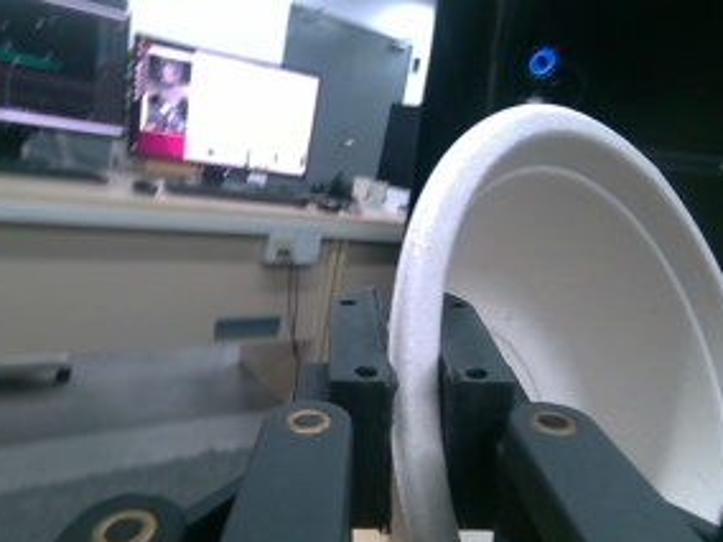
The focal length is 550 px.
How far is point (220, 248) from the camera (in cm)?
152.7
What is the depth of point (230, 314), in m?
1.617
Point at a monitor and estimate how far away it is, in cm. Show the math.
Location: (222, 108)
Edge pixels: (131, 93), (312, 121)
Span in the image = √((312 - 131)² + (121 - 93)²) = 183 px
True span ≈ 59.1 cm
Depth = focal length · true span / span in the image = 550 · 59.1 / 183 = 177.6 cm
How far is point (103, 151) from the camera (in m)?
1.754
